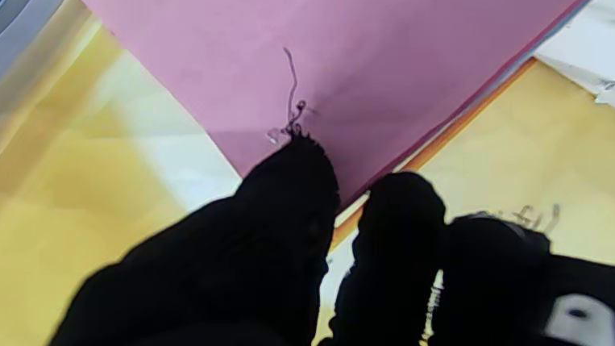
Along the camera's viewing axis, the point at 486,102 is 45 centimeters out.
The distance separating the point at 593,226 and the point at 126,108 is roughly 48 centimeters.
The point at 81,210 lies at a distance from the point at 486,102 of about 43 centimeters.
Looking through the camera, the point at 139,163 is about 46 centimeters away.
